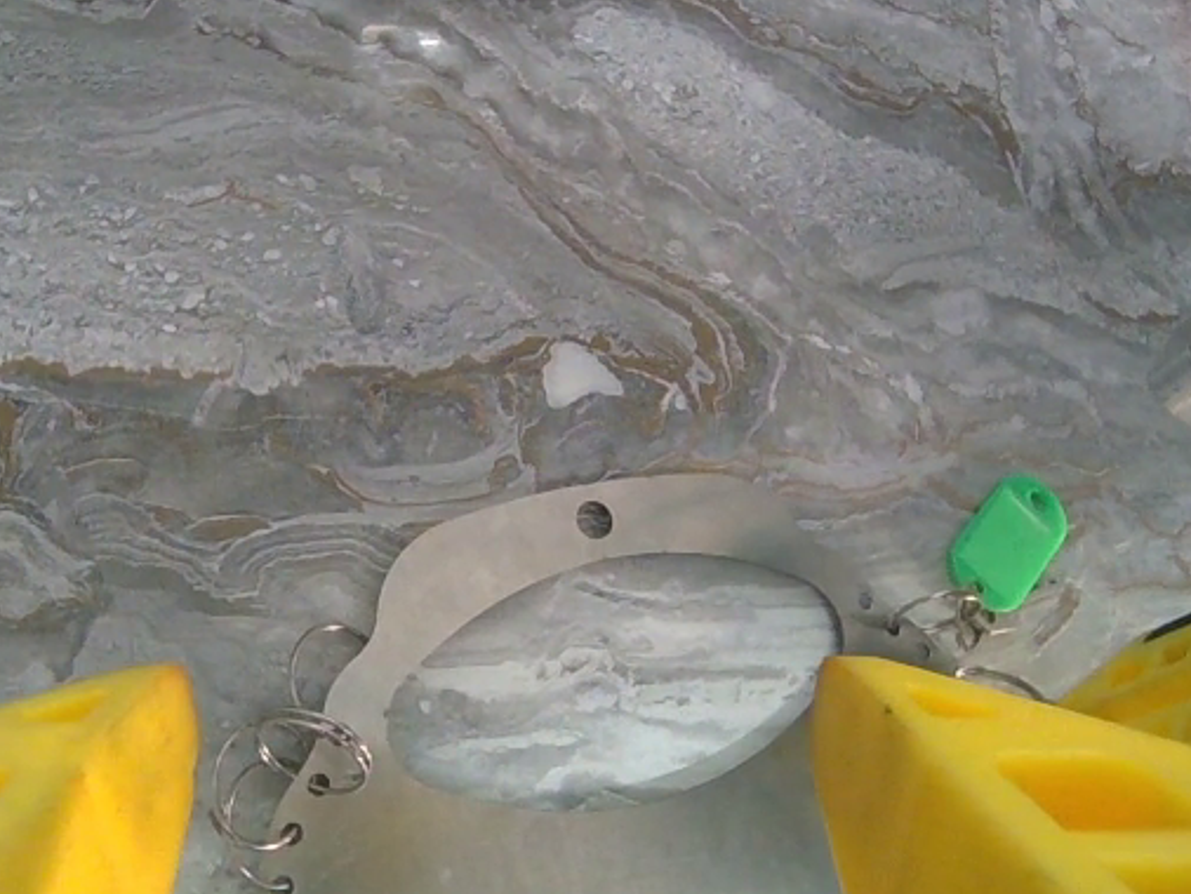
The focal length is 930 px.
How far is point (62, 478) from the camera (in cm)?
19.5
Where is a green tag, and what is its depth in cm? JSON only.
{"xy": [1010, 539], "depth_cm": 25.0}
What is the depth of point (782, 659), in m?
0.223
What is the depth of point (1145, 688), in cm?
19.9
